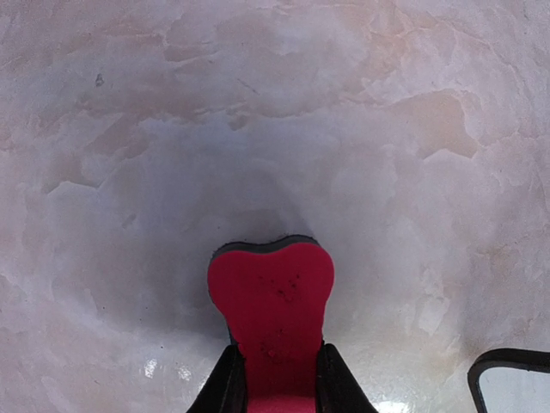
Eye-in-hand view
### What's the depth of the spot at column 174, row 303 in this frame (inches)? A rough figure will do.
Looks like 4 inches.

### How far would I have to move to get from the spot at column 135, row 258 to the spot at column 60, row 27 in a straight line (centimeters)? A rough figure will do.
Just about 11 centimeters.

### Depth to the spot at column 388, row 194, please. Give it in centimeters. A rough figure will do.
11 centimeters, roughly.

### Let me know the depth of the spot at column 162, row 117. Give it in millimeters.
It's roughly 100 millimeters from the lens.

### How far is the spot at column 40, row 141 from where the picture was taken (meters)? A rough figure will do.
It's roughly 0.10 meters from the lens.

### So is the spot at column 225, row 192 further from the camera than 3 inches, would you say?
Yes

